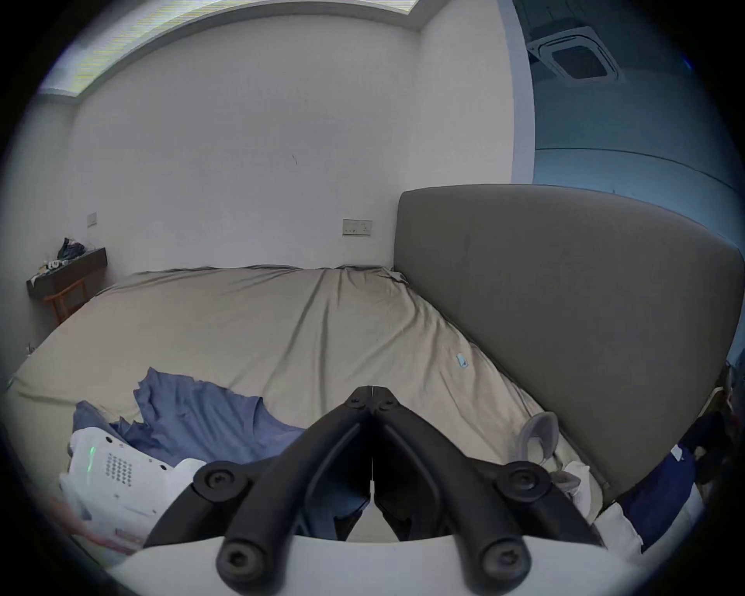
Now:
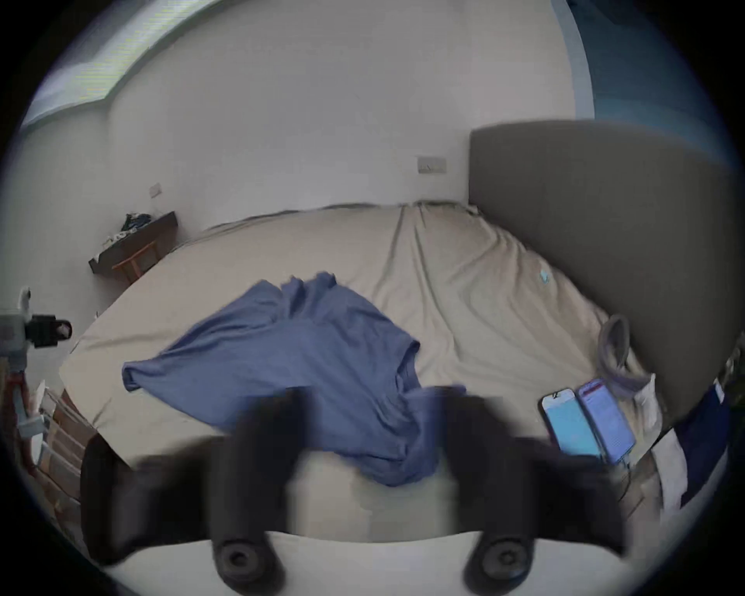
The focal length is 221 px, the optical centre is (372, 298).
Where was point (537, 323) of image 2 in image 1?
[444, 430]
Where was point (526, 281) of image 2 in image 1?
[439, 370]
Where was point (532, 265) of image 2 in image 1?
[450, 348]
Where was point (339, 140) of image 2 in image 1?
[265, 196]
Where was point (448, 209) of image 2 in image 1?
[370, 275]
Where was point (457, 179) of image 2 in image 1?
[383, 242]
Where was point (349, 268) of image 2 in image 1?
[241, 361]
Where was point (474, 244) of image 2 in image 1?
[387, 324]
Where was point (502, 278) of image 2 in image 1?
[410, 371]
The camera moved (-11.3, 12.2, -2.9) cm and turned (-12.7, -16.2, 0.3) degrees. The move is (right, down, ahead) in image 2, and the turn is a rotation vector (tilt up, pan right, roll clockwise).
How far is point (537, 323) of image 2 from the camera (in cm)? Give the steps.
Same point in image 1: (444, 430)
Lens distortion: too large to triangulate
Estimated depth ≈ 39.5 cm
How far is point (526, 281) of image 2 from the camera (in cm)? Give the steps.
Same point in image 1: (439, 370)
Lens distortion: too large to triangulate
Estimated depth ≈ 52.8 cm
